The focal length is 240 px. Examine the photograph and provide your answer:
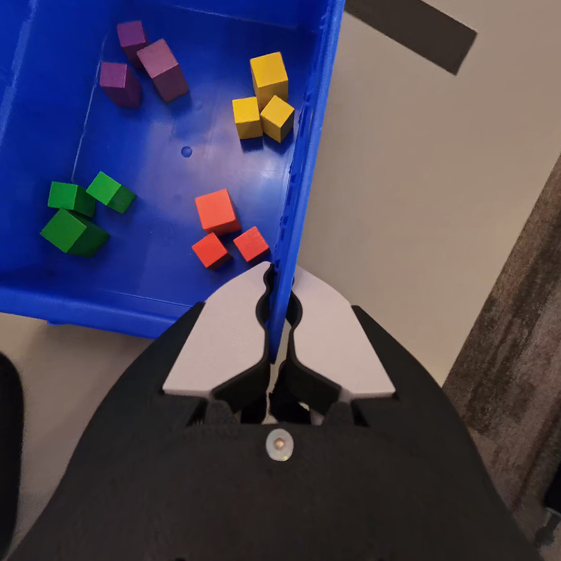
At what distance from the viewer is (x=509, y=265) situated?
948 mm

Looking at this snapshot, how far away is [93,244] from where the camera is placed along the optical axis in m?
0.189

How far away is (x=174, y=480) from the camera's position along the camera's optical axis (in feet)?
0.145

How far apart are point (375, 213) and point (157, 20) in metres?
0.252

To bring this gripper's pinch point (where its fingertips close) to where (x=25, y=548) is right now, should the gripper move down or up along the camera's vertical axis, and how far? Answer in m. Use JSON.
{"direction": "down", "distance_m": 0.053}

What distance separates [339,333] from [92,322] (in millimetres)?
147

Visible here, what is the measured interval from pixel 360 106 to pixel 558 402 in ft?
4.611

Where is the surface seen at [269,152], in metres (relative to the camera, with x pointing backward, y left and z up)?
(-0.203, 0.009, 0.110)

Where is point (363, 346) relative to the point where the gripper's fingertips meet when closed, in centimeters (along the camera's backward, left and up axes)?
(6.7, -2.8, -3.0)

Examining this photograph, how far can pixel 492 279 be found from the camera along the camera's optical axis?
0.208 m

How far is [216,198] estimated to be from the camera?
175mm

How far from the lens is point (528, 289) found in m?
0.946

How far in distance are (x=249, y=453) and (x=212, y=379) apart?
0.024 m

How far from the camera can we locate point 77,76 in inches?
7.41

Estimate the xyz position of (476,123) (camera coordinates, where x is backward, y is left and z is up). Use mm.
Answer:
(-215, -178, 143)

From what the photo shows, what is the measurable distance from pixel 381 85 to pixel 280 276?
0.224m

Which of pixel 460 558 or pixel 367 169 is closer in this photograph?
pixel 460 558

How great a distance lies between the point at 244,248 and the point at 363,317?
4.55 inches

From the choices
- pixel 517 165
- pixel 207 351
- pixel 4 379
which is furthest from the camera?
pixel 517 165

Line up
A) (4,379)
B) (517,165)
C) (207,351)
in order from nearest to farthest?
(207,351)
(4,379)
(517,165)

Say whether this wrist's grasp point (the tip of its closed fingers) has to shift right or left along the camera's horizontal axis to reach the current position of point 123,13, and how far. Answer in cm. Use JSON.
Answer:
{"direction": "left", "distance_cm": 13.5}

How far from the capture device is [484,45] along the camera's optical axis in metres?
0.219

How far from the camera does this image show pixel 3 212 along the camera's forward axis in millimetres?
162

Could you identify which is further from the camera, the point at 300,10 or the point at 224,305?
the point at 300,10

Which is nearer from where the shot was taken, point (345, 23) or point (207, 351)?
point (207, 351)

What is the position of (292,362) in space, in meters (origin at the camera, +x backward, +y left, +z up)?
(-0.072, -0.004, -0.025)

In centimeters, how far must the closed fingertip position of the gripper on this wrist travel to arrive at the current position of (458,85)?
24.7
